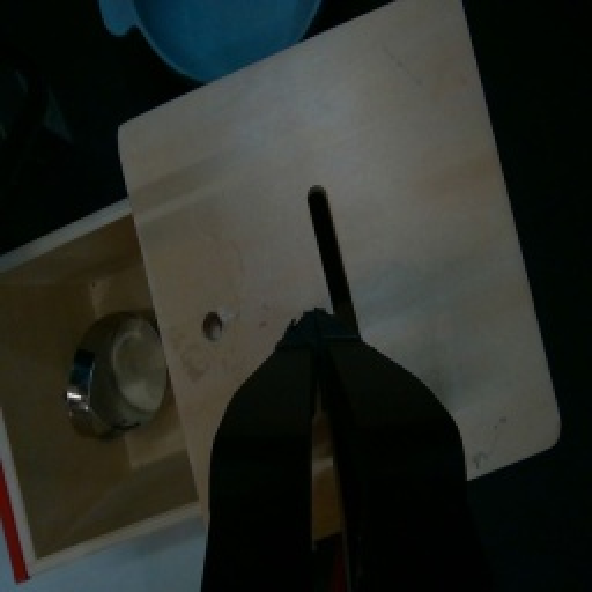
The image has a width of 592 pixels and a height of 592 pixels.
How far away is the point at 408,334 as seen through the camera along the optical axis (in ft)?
0.459

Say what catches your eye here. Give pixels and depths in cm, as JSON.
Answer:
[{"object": "bowl", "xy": [220, 28], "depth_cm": 24.8}, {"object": "box", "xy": [405, 209], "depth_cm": 14.0}]

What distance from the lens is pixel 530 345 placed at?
138mm

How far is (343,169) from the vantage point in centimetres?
14.1

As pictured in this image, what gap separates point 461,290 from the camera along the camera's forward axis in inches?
5.47

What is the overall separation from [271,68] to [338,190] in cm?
4.5

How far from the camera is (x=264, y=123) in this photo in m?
0.142

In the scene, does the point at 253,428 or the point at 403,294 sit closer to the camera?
the point at 253,428

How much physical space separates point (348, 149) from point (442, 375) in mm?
75

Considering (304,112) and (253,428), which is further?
(304,112)

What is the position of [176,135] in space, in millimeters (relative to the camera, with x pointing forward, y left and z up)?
(143, 46, 48)

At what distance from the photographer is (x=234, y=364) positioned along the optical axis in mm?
141

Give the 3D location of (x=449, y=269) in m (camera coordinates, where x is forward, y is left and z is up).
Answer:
(0.139, -0.060, 0.008)

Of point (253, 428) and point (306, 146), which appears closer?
point (253, 428)

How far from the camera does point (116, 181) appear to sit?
0.254 meters

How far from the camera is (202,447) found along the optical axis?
0.141 m

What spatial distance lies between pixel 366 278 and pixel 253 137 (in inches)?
2.39
